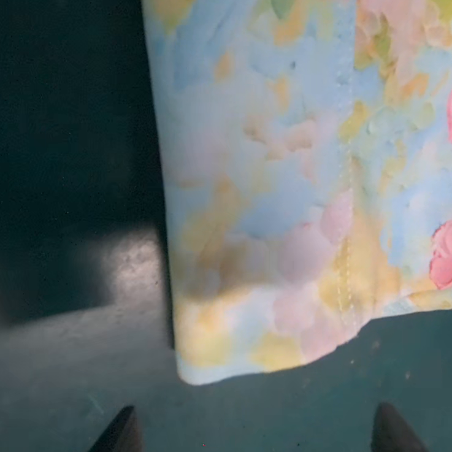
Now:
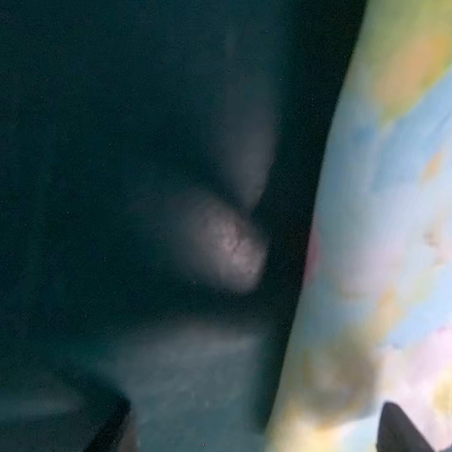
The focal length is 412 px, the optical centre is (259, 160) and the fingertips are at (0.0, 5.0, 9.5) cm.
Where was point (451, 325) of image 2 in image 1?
[314, 221]
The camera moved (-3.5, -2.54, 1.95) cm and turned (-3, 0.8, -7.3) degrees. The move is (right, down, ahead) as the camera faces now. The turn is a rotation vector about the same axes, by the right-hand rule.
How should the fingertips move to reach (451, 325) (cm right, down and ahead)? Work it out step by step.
Same point in image 1: (314, 221)
Lens distortion: small
Corrected for the turn = (314, 221) rotated by (3, -0.8, 7.3) degrees = (301, 205)
Disparity in x = 301 - 451 = -150 px
Pixels from centre = 301 - 259 = 42 px
Depth = (focal length * move right - pixels from centre * move ahead) / disparity = (412 * (-3.5) - 42 * 1.95) / (-150) = (-1442 - 81.9) / (-150) = -1523.9 / (-150) = 10.2 cm
Right of the camera ~ 4.7 cm
Down from the camera ~ 3.8 cm
From the fingertips = (right, down, depth) - fingertips = (4.7, 3.8, 10.2) - (0.0, 5.0, 9.5) = (4.7, -1.2, 0.7) cm
Is that point where the fingertips would close? maybe
